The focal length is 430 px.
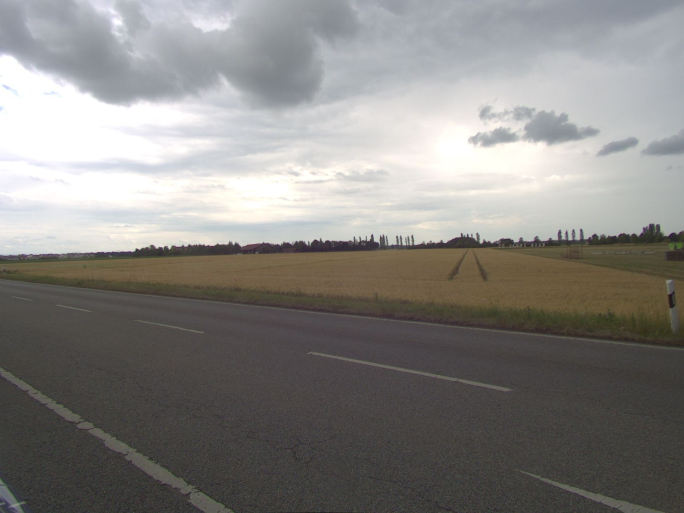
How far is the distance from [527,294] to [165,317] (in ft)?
40.9

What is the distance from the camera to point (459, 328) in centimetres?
888

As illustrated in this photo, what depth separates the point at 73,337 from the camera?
8057 millimetres

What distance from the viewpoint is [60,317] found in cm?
1113

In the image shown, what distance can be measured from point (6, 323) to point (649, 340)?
533 inches

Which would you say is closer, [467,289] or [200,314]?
[200,314]

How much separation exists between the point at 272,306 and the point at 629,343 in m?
9.22

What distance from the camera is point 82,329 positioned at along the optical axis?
913 cm

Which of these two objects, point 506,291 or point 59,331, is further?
point 506,291

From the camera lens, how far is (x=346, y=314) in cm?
1144

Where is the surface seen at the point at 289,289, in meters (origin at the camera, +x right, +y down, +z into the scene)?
(-2.35, 1.44, 18.94)

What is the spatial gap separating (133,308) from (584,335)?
12.2 meters

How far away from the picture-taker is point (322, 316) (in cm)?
1101

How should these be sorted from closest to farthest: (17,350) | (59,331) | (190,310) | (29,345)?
(17,350), (29,345), (59,331), (190,310)

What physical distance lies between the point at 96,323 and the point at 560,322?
412 inches

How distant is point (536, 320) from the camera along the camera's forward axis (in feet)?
29.9

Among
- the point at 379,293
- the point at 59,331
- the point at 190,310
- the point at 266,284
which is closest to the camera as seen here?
the point at 59,331

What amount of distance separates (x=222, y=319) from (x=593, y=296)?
1254 centimetres

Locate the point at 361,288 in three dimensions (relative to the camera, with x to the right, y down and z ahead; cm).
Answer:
(87, 140, 1920)

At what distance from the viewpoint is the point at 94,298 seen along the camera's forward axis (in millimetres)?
17016

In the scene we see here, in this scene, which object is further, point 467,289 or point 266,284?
point 266,284

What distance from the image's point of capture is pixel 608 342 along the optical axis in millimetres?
7411

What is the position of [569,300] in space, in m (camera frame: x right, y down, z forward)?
(7.44, 1.40, 14.38)
